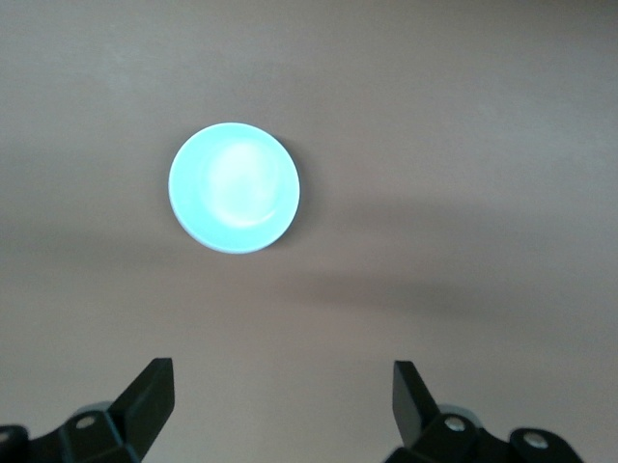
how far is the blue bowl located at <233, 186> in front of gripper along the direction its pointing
0.224 meters.

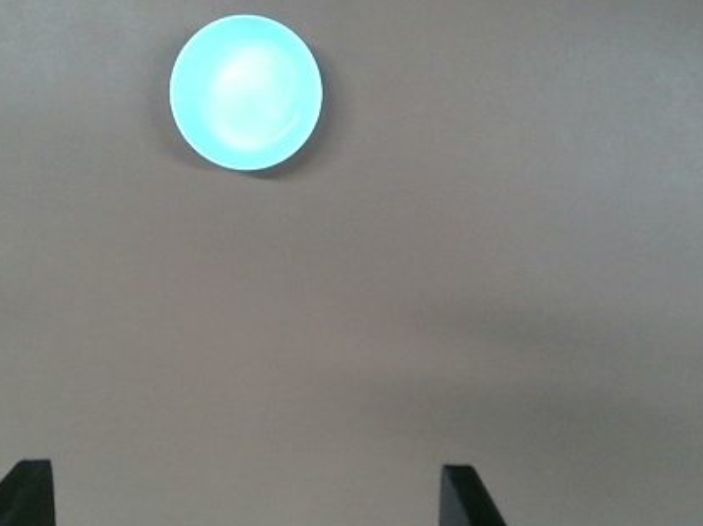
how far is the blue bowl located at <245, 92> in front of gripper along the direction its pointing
0.405 meters.

